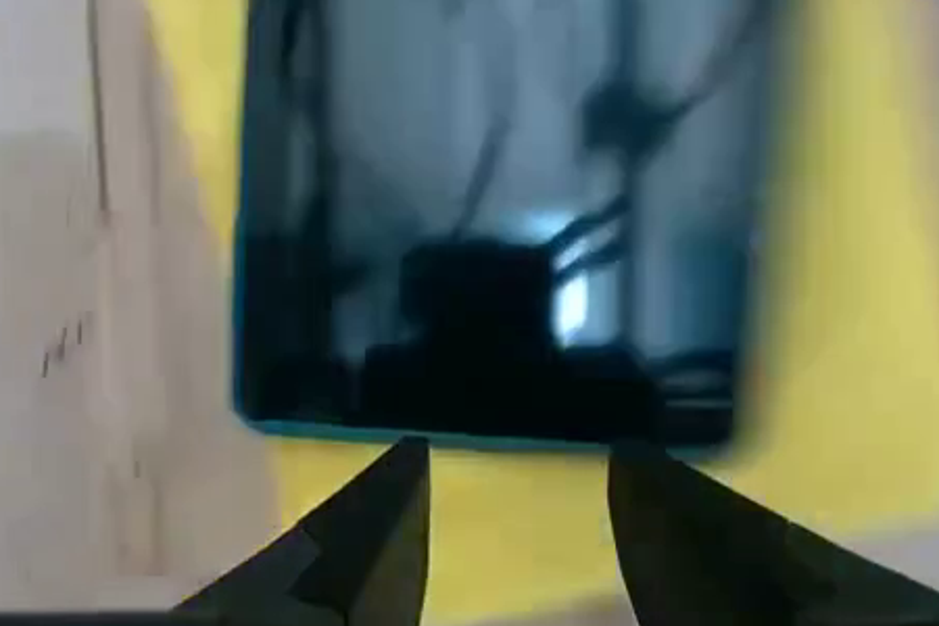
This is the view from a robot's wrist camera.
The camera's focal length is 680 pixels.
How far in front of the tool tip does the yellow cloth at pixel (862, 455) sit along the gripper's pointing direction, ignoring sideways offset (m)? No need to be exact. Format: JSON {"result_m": 0.05}
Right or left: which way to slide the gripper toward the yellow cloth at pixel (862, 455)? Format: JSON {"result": "right"}
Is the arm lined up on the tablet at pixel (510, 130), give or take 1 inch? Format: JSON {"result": false}
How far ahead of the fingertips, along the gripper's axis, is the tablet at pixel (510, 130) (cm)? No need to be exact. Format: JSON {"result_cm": 7}
